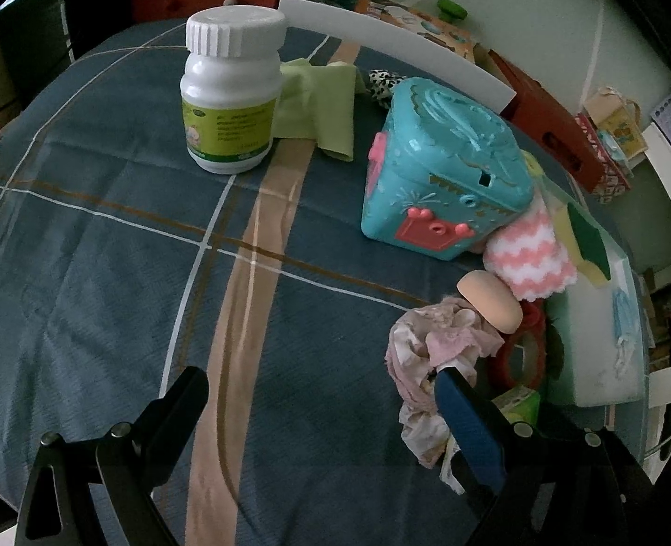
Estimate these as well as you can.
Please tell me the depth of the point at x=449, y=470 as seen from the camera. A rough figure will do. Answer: That's 5in.
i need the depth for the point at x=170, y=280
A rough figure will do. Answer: The camera is 5in from the point at x=170, y=280.
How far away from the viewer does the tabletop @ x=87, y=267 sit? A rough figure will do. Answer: The camera is 5in from the tabletop @ x=87, y=267.
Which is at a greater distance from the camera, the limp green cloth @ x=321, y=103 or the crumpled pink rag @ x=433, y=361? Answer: Farther: the limp green cloth
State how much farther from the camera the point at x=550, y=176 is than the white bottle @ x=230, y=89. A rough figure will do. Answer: Approximately 8in.
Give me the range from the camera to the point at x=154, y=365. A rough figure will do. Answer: It's about 4in away.
